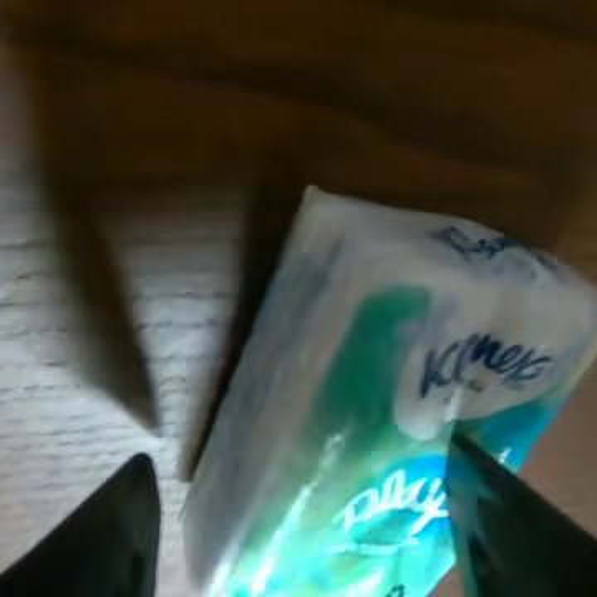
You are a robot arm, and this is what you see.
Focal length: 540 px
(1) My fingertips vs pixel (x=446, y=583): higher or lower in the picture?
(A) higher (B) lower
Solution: (A) higher
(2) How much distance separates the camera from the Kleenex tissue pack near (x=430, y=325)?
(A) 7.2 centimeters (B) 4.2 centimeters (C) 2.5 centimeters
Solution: (A) 7.2 centimeters
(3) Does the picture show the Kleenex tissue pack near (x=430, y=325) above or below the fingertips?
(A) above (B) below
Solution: (A) above
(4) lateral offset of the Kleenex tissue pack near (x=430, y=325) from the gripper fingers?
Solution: 1.9 centimeters right.
